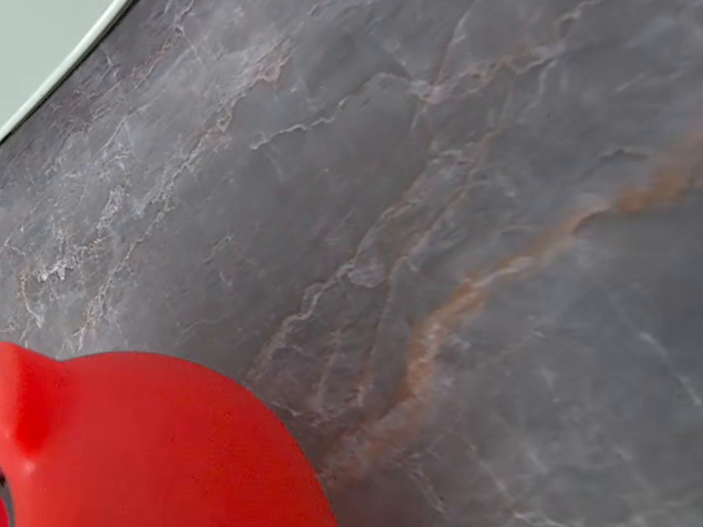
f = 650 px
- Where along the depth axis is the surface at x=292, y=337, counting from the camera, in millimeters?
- 200 millimeters
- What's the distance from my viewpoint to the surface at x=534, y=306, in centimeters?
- 16.9 centimeters
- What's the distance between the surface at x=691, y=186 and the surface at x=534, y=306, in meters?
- 0.036 meters
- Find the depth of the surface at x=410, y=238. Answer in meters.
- 0.185 meters
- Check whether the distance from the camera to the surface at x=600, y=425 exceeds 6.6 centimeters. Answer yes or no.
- Yes
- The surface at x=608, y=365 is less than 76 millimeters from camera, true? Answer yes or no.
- No
